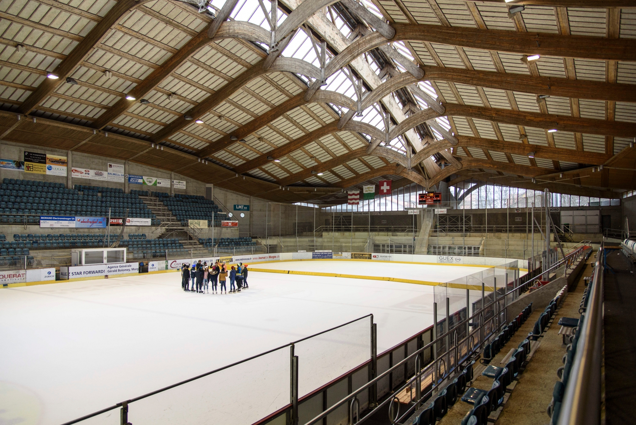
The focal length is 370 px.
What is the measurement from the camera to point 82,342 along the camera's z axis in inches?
375

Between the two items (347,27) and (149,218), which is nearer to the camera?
(347,27)

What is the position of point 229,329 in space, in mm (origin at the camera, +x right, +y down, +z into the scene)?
(-2537, 3346, 10617)

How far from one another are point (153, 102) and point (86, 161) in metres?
9.56

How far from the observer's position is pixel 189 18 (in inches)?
669

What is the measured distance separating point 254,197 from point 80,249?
22.8m

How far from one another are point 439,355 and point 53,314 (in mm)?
12563

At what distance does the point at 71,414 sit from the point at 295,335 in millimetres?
5304

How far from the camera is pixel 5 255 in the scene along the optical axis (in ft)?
68.2

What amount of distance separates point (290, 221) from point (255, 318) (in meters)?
36.0

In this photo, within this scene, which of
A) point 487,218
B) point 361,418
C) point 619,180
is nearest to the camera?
point 361,418

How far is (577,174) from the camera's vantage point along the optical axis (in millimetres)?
28594

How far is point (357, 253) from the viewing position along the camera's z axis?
3544 cm

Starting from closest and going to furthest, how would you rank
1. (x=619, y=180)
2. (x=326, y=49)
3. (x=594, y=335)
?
1. (x=594, y=335)
2. (x=326, y=49)
3. (x=619, y=180)

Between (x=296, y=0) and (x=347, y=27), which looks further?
(x=347, y=27)

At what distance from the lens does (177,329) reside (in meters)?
10.6

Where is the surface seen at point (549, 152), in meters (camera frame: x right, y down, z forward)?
(15.27, -3.94, 24.31)

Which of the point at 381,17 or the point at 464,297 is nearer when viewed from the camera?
the point at 464,297

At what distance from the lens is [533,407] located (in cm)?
491

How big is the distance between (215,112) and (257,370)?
2399 centimetres

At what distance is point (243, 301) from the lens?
49.1ft

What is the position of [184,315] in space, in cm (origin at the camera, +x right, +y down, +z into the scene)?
(-448, 346, 1244)

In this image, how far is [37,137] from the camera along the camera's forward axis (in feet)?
80.8
